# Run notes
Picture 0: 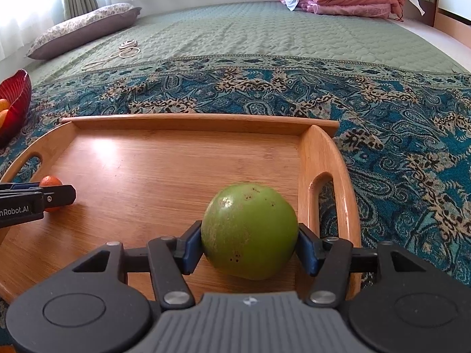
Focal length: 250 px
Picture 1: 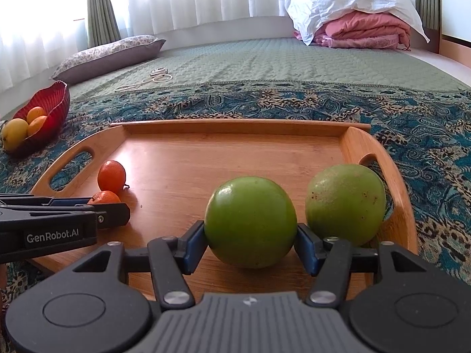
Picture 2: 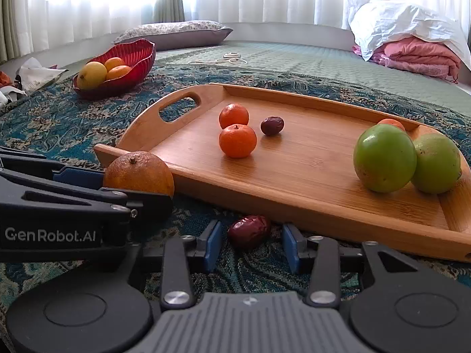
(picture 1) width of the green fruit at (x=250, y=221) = 5 cm
